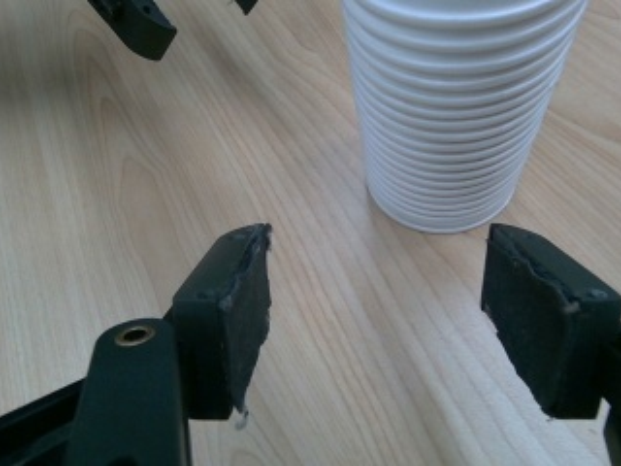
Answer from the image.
Which lies at the greater depth: point column 10, row 305 or point column 554, row 181?
Options: point column 10, row 305 | point column 554, row 181
Answer:
point column 10, row 305
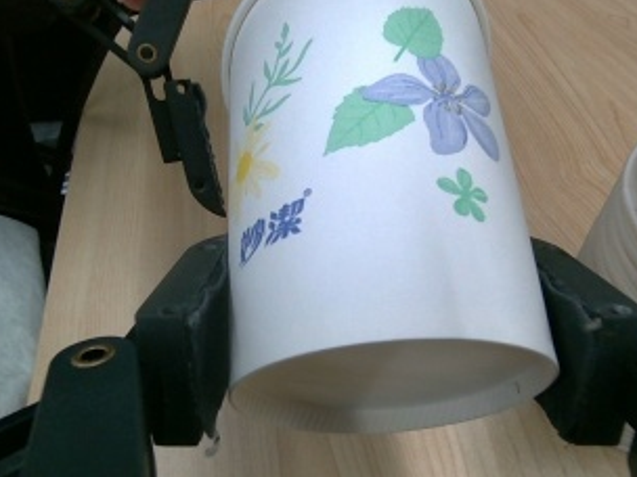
Which lies at the greater depth: point column 135, row 283 or point column 369, row 452?
Options: point column 135, row 283 | point column 369, row 452
Answer:
point column 135, row 283
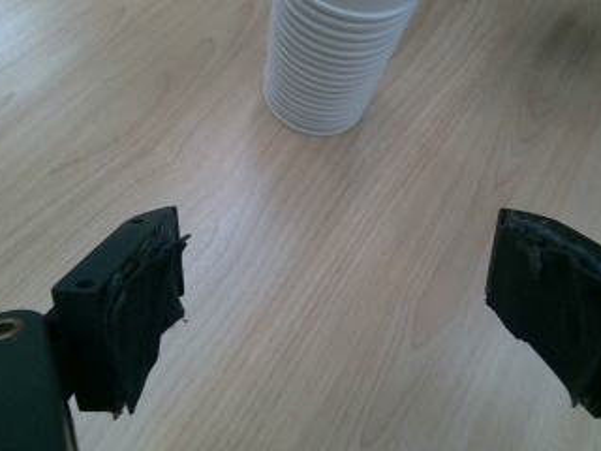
Which lies at the greater depth: point column 412, row 61 or point column 393, row 232?
Options: point column 412, row 61 | point column 393, row 232
Answer:
point column 412, row 61
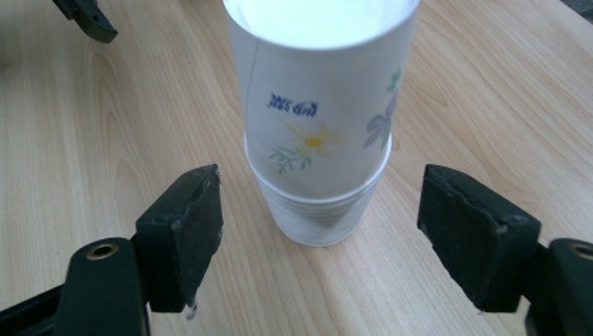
Which lies at the greater depth: point column 395, row 181 or point column 316, row 17?
Options: point column 316, row 17 | point column 395, row 181
Answer:
point column 395, row 181
